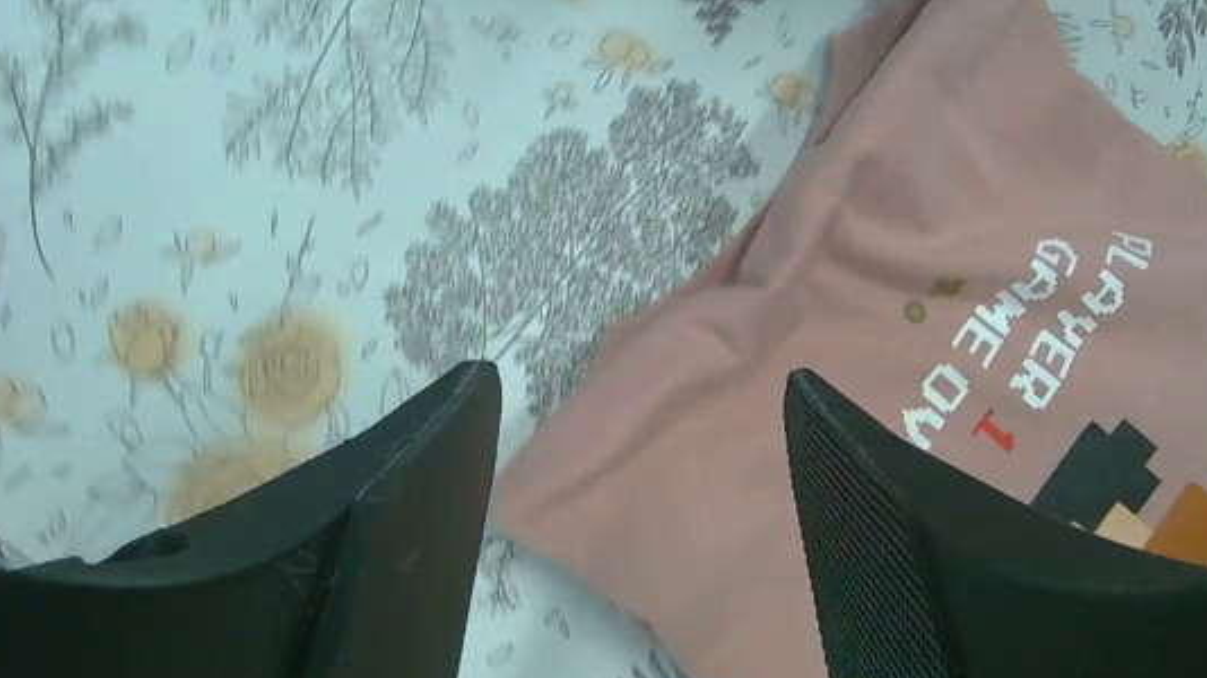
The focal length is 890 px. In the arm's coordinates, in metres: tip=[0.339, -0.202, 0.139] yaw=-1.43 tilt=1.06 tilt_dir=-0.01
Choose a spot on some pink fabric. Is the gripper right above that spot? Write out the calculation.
Pink fabric: pixel (968, 177)
Going straight down, the gripper lands at: (528, 398)
Error right in the picture ≈ 0.132 m
Error up in the picture ≈ 0.071 m
Picture right, in the arm's axes = (cos(yaw), sin(yaw)) = (cos(-1.43), sin(-1.43)) = (0.140, -0.990)
Picture up, in the arm's axes = (-sin(yaw), cos(yaw)) = (0.990, 0.140)
Move = error right · picture right + error up · picture up = 0.132 · (0.140, -0.990) + 0.071 · (0.990, 0.140) = (0.089, -0.121) m
Goal = tip + move = (0.339, -0.202) + (0.089, -0.121) = (0.428, -0.323) m
Distance to move = √(0.089² + (-0.121)²) = 0.150 m
Lined up (within 0.02 m)? 0.150 ≥ 0.02, so no
